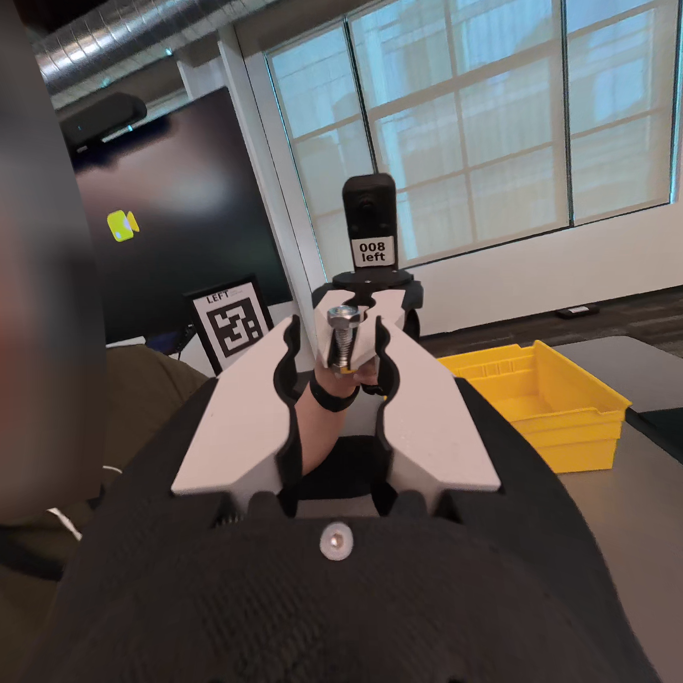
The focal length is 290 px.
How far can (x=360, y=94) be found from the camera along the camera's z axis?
2.46m

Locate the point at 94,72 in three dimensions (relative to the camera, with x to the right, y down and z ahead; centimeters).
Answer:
(-173.1, -188.5, 200.7)

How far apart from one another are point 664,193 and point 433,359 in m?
3.66

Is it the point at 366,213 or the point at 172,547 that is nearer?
the point at 172,547

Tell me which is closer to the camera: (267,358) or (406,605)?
(406,605)

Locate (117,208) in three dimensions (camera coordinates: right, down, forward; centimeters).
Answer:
(-113.3, -67.5, 145.2)

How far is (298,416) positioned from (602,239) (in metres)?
3.23

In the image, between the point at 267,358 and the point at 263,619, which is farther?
the point at 267,358

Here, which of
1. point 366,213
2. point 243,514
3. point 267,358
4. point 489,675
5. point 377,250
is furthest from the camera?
point 377,250

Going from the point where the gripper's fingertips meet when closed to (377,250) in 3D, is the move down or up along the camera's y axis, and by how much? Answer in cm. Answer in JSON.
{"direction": "up", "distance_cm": 7.4}

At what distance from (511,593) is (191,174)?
5.659ft

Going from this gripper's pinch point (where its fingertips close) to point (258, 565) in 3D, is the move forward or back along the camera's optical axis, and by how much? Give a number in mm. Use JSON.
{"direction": "back", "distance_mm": 106}

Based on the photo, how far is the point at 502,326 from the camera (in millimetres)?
2775

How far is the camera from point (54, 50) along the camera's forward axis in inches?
75.36

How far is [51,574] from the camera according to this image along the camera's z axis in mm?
235

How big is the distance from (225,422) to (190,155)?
1.68m

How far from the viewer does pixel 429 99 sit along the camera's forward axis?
2404mm

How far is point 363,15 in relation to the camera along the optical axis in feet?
7.52

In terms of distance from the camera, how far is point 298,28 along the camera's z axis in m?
2.33

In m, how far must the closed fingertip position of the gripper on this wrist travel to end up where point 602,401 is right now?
0.39

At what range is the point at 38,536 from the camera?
9.33 inches

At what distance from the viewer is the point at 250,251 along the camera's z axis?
4.747ft

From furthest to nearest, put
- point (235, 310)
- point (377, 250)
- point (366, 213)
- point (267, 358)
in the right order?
1. point (235, 310)
2. point (377, 250)
3. point (366, 213)
4. point (267, 358)

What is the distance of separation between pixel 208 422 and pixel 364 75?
3.26 meters

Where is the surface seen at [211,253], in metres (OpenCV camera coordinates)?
(-0.668, -0.452, 1.476)

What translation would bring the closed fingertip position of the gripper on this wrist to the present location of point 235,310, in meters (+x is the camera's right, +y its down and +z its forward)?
(-0.334, -0.087, 0.756)

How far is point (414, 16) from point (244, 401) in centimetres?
341.2
